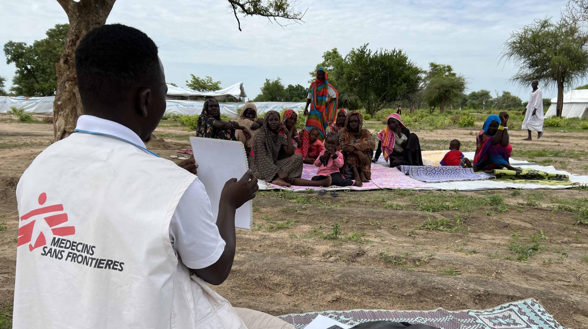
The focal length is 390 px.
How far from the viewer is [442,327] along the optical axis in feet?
7.15

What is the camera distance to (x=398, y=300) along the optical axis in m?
2.47

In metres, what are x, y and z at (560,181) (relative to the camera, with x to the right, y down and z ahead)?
(4.09, 0.26, 6.04)

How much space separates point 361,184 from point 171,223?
5.17 metres

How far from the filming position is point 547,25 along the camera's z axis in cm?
1933

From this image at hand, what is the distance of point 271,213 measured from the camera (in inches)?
179

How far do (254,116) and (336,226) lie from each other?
4.12 metres

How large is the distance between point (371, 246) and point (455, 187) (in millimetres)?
2969

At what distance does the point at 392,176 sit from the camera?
6672mm

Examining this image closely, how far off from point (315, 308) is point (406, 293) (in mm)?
596

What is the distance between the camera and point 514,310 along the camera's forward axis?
231 centimetres

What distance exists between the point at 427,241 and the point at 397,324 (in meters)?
2.14

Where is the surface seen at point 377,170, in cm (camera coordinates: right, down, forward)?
(155, 11, 730)

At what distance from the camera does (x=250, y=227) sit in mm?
1493

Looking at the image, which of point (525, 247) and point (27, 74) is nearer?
point (525, 247)

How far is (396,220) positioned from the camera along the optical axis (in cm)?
419

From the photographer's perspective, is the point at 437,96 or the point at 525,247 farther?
the point at 437,96

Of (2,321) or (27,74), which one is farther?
(27,74)

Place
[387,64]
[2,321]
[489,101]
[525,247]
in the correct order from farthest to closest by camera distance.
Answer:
[489,101] > [387,64] > [525,247] > [2,321]

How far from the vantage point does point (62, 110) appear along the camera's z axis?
6.40m

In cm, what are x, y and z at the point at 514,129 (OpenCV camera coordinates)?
(885, -141, 1583)

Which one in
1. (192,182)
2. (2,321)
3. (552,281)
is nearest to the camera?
(192,182)

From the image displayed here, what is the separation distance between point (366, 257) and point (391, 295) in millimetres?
632
